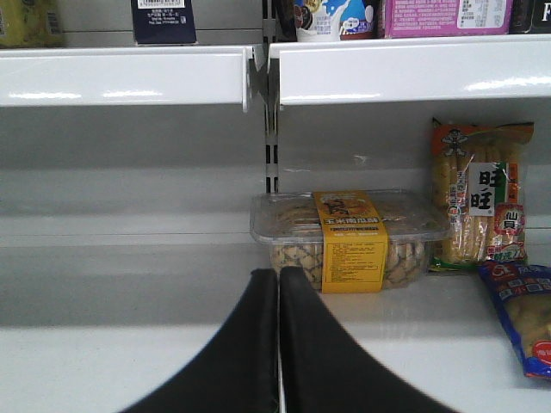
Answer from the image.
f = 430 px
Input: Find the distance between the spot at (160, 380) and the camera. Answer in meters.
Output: 0.405 meters
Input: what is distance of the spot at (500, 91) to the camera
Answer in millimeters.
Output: 219 millimeters
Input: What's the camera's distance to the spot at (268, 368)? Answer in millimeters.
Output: 70 millimeters
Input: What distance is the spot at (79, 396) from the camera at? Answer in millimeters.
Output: 389 millimeters
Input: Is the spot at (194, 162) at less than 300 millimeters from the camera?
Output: no
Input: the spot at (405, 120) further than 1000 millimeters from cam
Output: no
